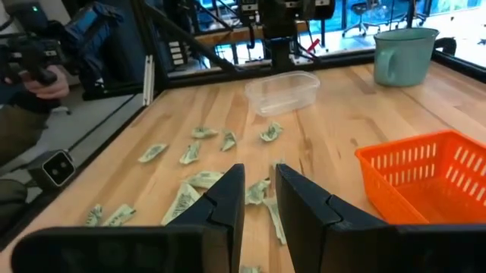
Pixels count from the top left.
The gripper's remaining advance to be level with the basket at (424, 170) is 14.3 centimeters.
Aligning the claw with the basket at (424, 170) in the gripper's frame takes 19.0 centimeters right and 7.5 centimeters down.
